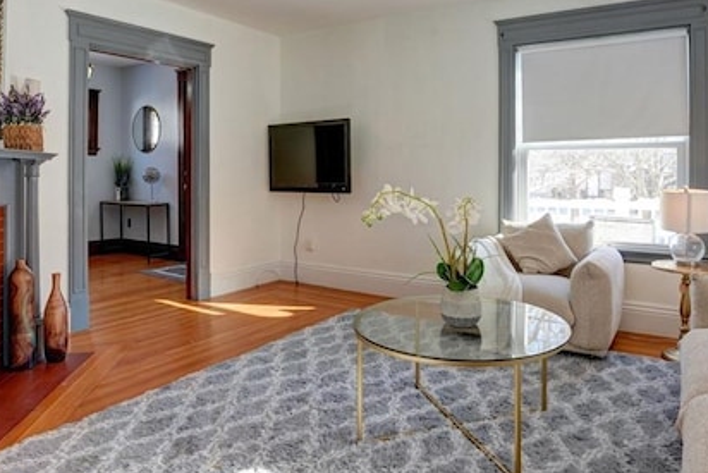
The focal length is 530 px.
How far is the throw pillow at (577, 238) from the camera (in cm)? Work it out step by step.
Edge pixels: (579, 222), (579, 261)
True span: about 27.3 cm
Apparent span = 261 - 222 = 39 px
Distance = focal length * true span / apparent span = 530 * 27.3 / 39 = 371.0 cm
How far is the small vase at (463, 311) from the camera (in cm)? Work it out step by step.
Edge pixels: (461, 290), (461, 329)
True span: about 17.0 cm
Apparent span = 329 - 290 = 39 px
Distance = focal length * true span / apparent span = 530 * 17.0 / 39 = 231.0 cm
